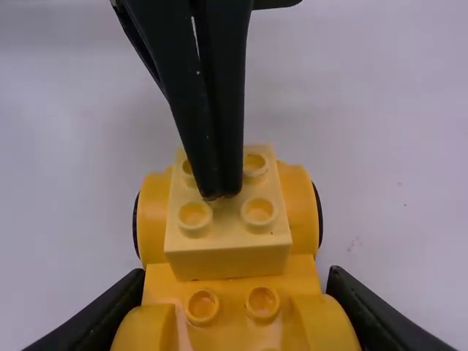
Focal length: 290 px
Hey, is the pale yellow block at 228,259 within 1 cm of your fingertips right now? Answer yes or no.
no
